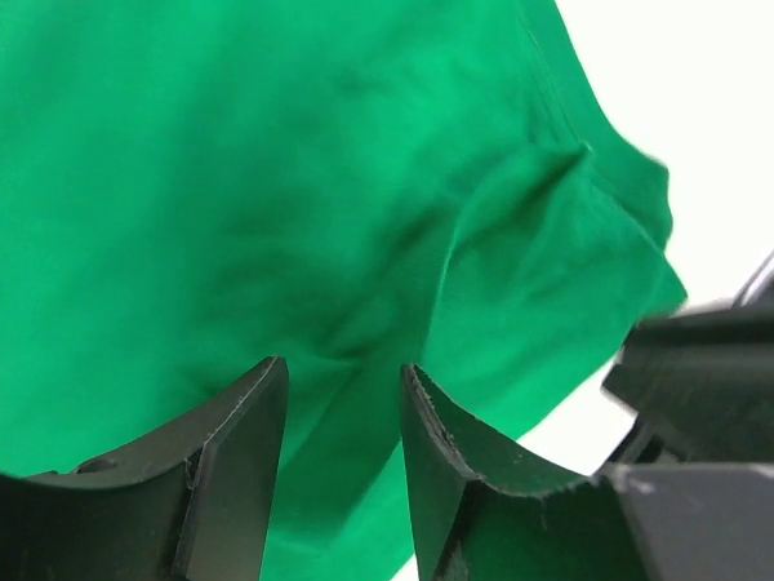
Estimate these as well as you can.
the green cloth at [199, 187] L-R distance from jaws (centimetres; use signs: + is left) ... 4
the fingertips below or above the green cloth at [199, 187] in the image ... below
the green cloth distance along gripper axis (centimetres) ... 5
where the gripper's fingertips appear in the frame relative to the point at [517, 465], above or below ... above
